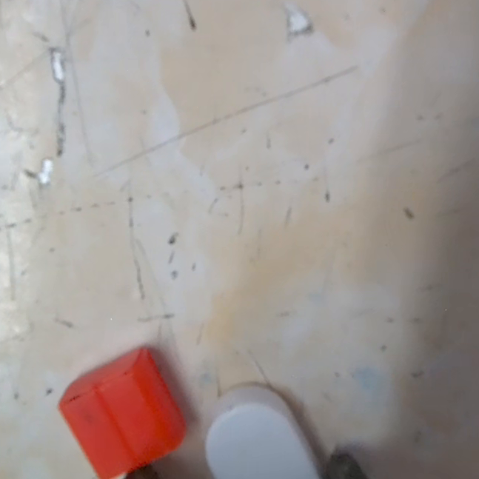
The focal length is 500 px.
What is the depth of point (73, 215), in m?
0.088
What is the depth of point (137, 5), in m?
0.081
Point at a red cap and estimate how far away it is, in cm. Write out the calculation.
Position in the image: (122, 417)
Edge pixels: (99, 367), (145, 464)
Span in the image = sqrt((145 - 99)^2 + (464 - 367)^2) = 107 px
Real span ≈ 1.8 cm
Depth = focal length * real span / span in the image = 500 * 1.8 / 107 = 8.4 cm
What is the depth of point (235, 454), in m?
0.092
